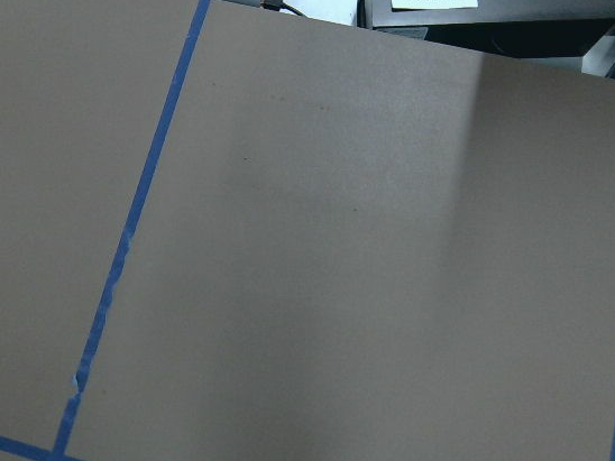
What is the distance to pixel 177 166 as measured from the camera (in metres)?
0.430

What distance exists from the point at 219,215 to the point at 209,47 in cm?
15.1

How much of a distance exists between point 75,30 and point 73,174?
0.134 metres

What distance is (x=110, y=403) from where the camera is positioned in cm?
39.2

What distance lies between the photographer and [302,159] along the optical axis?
0.430 meters

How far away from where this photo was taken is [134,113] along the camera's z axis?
17.31 inches

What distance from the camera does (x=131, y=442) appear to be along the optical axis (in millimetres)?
386

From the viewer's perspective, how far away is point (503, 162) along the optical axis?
427 millimetres

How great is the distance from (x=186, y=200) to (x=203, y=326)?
0.104 metres

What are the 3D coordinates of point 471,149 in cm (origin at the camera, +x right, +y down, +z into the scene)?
(13.4, -6.6, 43.0)

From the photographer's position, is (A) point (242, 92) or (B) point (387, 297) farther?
(A) point (242, 92)

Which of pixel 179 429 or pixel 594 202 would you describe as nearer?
pixel 179 429

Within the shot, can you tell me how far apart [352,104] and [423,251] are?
0.136 m

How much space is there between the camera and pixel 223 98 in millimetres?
441

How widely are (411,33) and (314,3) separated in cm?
13.0

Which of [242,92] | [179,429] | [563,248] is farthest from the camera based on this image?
[242,92]

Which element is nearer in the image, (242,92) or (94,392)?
(94,392)

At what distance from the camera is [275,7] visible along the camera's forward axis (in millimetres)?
546

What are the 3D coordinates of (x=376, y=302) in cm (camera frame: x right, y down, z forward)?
(5.4, 5.6, 40.6)

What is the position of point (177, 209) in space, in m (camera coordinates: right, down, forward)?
(-0.106, -0.018, 0.423)

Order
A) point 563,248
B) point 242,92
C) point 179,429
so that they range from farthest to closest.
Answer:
point 242,92 → point 563,248 → point 179,429

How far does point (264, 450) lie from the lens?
385 mm

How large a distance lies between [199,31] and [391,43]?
0.167 meters
